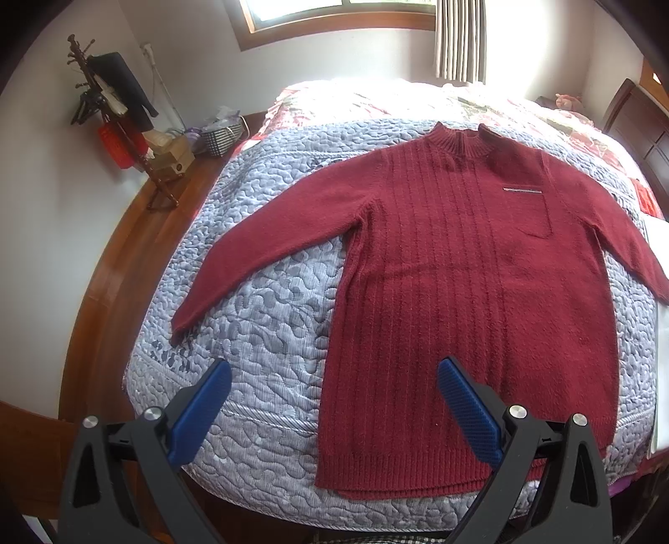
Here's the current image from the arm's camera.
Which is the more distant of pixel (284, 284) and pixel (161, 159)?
pixel (161, 159)
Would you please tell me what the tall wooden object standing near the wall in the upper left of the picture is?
It is a coat rack with some items hanging on it.
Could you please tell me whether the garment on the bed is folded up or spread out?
The garment is spread out flat on the bed.
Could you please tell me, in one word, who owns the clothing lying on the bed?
Unknown
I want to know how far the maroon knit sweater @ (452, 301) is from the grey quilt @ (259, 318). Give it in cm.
roughly 24.6 cm
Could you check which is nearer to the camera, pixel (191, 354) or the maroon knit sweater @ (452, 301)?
the maroon knit sweater @ (452, 301)
